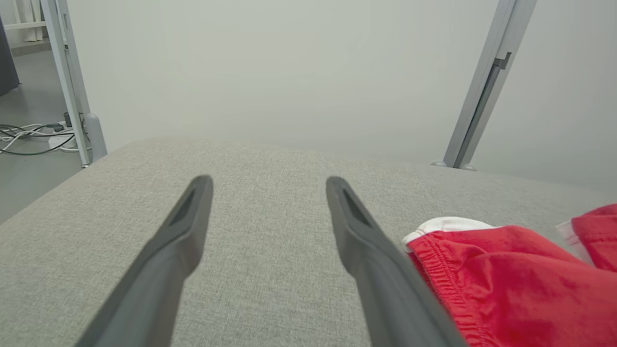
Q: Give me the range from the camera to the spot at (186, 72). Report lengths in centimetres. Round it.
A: Maybe 70 cm.
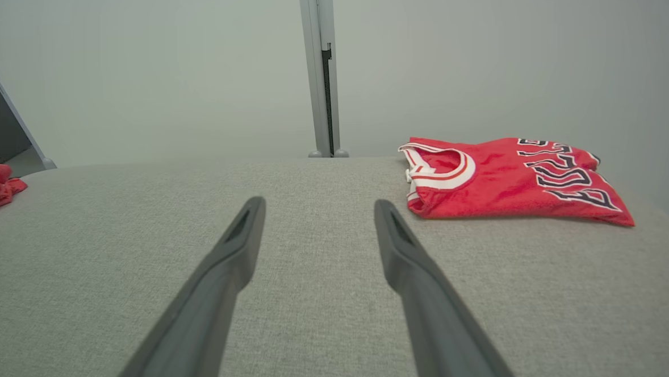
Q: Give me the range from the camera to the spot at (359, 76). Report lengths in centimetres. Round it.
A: Maybe 63 cm.
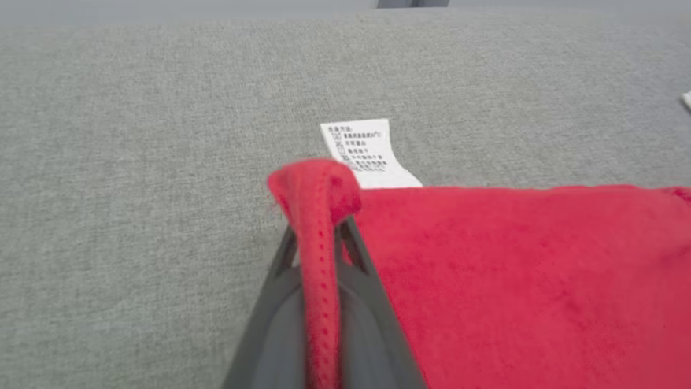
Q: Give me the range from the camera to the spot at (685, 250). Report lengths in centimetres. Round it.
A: Maybe 15 cm.
